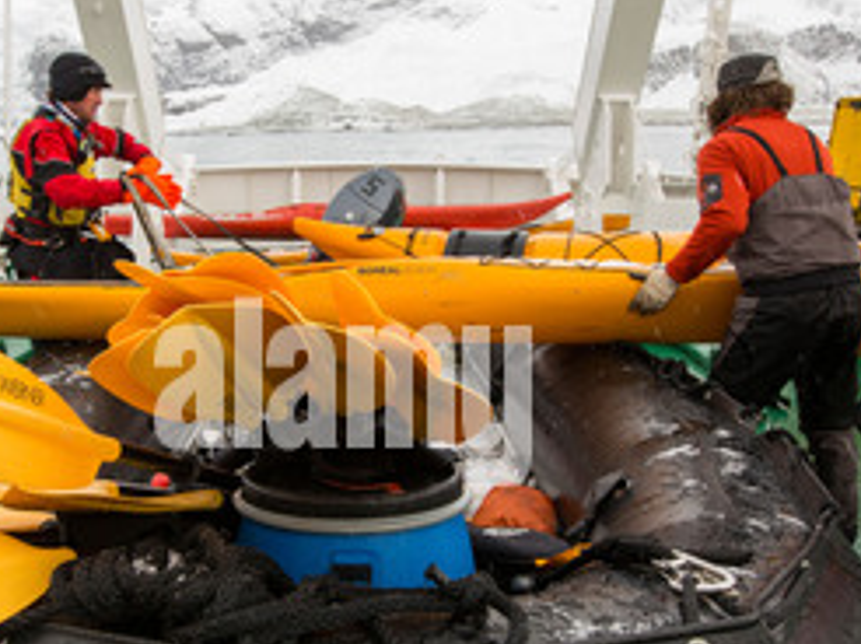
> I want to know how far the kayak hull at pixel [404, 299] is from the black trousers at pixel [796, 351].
Around 4.2 feet.
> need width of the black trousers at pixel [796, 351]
Around 1.5 feet.
